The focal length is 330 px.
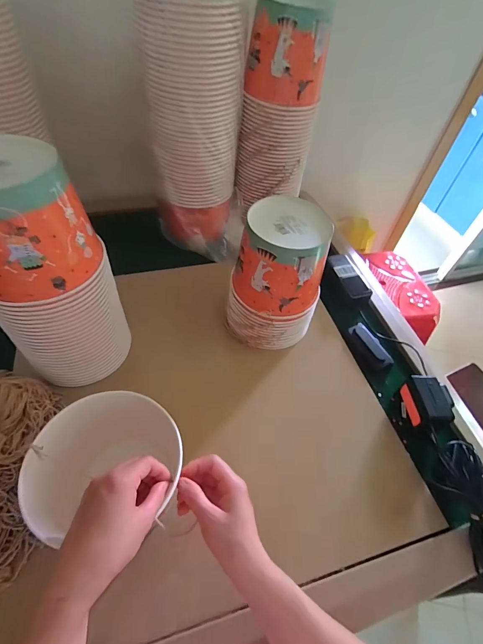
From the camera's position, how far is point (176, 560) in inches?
16.70

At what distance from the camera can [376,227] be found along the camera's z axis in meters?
1.389

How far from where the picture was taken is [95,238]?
43.3 centimetres

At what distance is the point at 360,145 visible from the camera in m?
1.291

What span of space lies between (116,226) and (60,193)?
431mm

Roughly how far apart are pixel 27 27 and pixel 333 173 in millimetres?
1138

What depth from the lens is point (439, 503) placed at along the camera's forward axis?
480 millimetres

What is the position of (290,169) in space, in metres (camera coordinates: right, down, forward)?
(0.105, -0.325, 0.694)

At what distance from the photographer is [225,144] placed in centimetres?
61.0

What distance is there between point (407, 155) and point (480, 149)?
1.269 meters

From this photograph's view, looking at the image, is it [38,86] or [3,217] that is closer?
[3,217]

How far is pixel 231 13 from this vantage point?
469mm

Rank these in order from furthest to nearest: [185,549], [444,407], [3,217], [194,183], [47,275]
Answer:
[194,183], [444,407], [185,549], [47,275], [3,217]

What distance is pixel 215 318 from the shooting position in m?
0.893

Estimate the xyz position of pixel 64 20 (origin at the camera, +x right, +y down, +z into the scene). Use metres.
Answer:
(-0.326, -0.554, 0.598)

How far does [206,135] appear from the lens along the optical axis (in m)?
0.568

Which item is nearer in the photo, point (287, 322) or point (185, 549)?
point (185, 549)

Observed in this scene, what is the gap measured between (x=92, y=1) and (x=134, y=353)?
0.668 meters

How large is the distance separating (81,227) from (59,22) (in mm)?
497

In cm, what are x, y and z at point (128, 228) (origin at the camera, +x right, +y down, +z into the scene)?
(-27.1, -22.3, 78.0)

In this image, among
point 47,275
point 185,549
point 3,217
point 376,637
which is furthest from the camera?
point 376,637

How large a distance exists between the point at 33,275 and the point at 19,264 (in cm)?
1.9
